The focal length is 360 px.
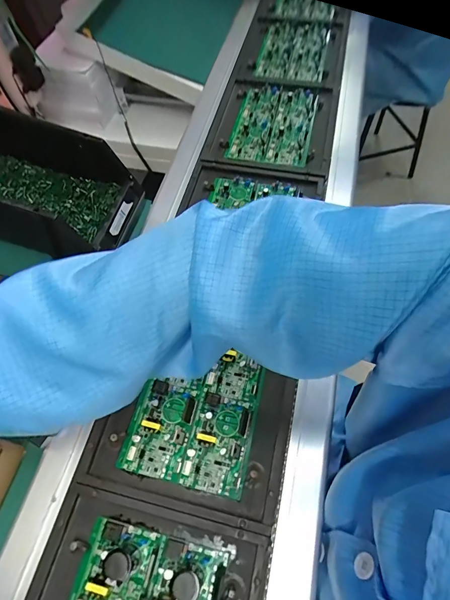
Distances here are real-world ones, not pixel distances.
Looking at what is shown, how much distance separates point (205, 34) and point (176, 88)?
171 mm

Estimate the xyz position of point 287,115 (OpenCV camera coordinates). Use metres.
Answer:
(0.125, -0.373, 0.729)

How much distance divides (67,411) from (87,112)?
2.523 feet

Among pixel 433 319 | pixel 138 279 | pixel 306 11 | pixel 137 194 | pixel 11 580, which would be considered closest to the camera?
pixel 433 319

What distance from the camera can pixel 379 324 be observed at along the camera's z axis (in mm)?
215

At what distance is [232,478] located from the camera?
1.376 ft

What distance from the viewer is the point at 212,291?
10.05 inches

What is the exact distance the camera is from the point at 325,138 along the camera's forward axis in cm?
67.2

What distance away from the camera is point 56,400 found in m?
0.275

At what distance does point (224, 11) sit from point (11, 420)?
87.7 centimetres

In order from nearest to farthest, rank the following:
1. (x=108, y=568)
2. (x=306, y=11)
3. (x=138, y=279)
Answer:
(x=138, y=279)
(x=108, y=568)
(x=306, y=11)

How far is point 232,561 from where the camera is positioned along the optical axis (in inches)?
15.11

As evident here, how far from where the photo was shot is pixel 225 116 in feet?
2.313

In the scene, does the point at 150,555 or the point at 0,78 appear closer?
the point at 150,555

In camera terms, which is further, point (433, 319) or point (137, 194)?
point (137, 194)

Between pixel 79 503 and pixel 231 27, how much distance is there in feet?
3.079

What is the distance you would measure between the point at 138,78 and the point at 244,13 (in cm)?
30.9

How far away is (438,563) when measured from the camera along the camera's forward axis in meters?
0.176

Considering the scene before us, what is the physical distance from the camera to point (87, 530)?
40.2cm

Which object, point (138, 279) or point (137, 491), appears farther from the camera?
point (137, 491)

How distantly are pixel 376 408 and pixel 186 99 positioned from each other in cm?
76.9

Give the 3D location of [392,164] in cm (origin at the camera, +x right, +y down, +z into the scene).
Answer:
(78.1, -63.3, 168.9)

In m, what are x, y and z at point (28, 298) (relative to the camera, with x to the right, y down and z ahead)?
(-0.147, -0.001, 0.270)
